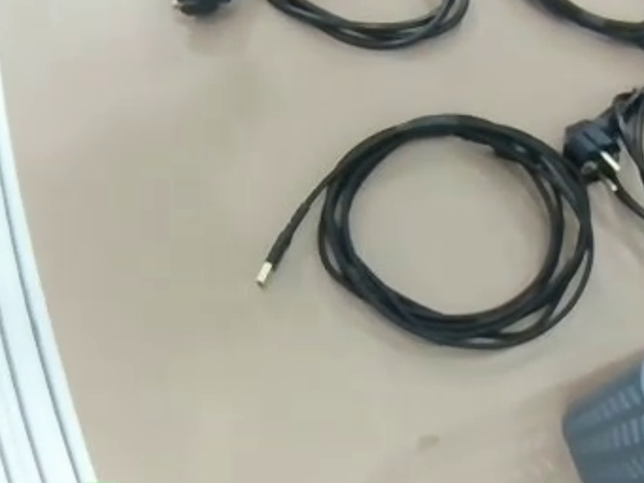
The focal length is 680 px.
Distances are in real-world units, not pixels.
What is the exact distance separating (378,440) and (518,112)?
0.250 metres

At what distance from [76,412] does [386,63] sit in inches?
12.33

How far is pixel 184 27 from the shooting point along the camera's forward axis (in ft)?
1.604

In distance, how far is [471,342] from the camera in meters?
0.396

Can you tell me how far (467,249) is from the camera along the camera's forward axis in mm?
429

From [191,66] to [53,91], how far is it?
102mm

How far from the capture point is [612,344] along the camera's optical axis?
408mm

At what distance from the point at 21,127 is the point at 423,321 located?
30.9 cm

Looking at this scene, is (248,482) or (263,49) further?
(263,49)

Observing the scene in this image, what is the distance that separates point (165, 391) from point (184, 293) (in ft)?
0.199

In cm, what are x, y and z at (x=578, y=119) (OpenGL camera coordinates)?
(18.4, 9.2, -47.2)

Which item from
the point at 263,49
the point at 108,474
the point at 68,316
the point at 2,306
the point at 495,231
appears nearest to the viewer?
the point at 108,474

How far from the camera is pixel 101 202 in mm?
434

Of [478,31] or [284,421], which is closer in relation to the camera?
[284,421]

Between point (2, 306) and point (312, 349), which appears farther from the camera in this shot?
point (2, 306)

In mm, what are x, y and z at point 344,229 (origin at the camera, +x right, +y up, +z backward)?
(14, 8, -419)

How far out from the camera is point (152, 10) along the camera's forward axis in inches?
19.51

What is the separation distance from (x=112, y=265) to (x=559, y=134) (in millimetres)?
316

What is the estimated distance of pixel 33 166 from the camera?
0.444 m

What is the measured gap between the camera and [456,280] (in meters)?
0.422

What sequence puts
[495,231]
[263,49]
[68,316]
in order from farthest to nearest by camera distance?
1. [263,49]
2. [495,231]
3. [68,316]

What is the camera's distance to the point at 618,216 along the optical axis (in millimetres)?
444

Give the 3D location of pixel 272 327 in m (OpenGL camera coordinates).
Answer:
(-0.029, -0.051, -0.406)
